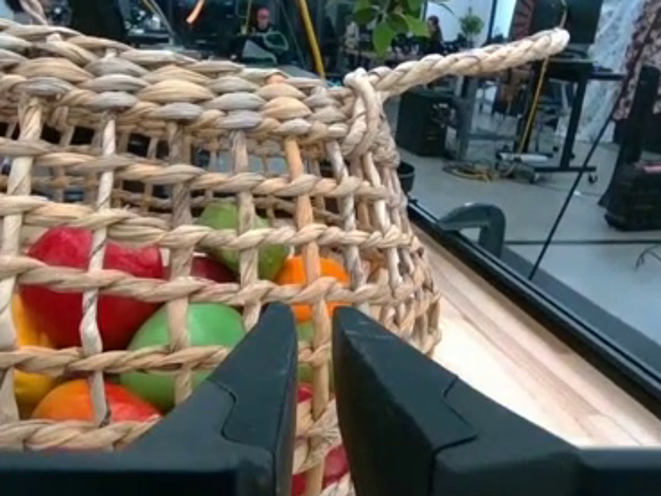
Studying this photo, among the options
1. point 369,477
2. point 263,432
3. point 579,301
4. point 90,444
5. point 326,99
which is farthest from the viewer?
point 579,301

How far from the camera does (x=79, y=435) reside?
6.43 inches

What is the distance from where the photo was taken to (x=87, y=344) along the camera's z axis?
16.5cm

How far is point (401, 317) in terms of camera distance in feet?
0.768

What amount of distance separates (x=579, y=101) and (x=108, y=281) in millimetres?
5452

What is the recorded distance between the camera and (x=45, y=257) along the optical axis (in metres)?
0.173

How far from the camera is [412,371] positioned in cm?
7.9

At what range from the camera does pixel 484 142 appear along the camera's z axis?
5.715 meters

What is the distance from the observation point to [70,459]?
0.033 meters

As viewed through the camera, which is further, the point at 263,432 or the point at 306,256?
the point at 306,256

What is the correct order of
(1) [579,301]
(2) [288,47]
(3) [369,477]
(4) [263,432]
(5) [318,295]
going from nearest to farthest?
(4) [263,432]
(3) [369,477]
(5) [318,295]
(2) [288,47]
(1) [579,301]

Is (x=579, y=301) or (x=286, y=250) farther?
(x=579, y=301)

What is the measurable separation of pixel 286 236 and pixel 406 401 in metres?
0.133

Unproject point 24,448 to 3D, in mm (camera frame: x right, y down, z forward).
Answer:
(-89, 58, 161)

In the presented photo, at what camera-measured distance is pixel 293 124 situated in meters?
0.215

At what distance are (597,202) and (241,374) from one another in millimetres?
4898

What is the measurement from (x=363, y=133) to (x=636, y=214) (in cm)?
421.1

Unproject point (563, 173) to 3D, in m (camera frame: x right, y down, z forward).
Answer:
(2.008, -0.655, 5.298)

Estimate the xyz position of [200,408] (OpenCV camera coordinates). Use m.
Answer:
(-0.015, 0.018, 0.066)

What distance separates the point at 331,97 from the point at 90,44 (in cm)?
9.5

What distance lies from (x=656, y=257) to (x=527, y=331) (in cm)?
353.3

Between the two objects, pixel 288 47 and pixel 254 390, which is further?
pixel 288 47

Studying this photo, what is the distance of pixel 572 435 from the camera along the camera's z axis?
0.406 m
